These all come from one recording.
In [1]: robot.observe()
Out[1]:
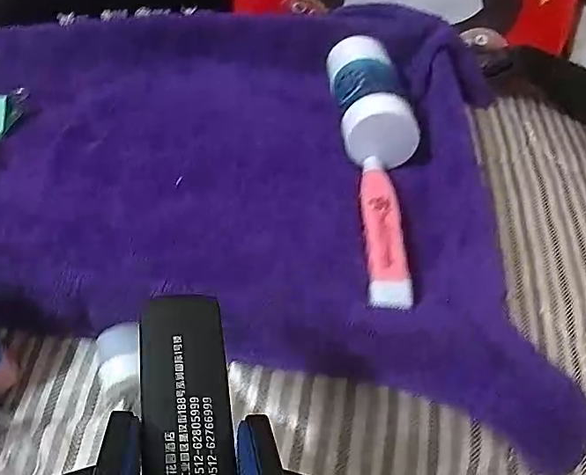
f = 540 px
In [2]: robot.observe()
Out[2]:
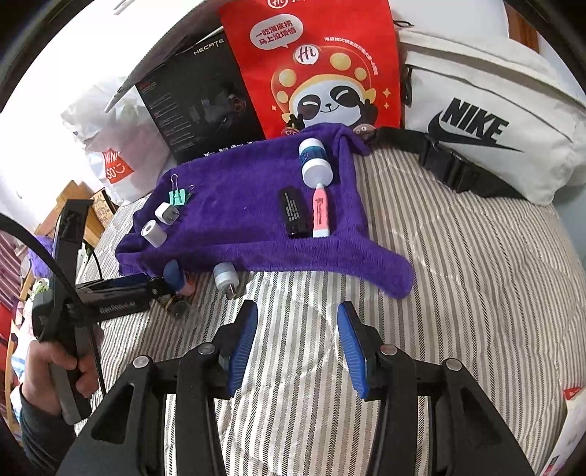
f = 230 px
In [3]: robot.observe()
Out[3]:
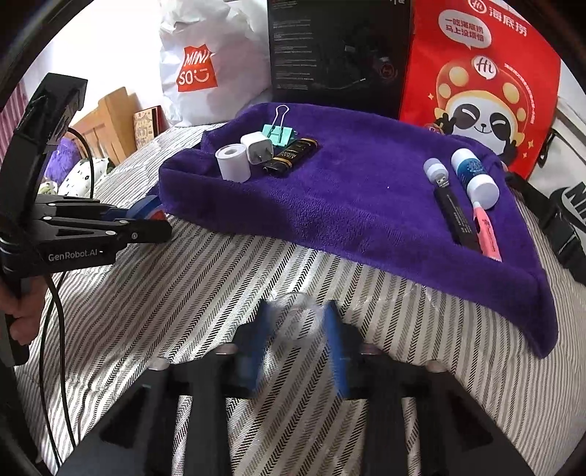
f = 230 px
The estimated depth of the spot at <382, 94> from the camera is ten inches.
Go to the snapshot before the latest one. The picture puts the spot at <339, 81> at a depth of ten inches.
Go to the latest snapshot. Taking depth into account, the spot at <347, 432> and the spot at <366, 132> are twelve inches apart.
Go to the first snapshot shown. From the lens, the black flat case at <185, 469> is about four inches away.
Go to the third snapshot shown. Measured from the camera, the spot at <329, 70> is ten inches away.
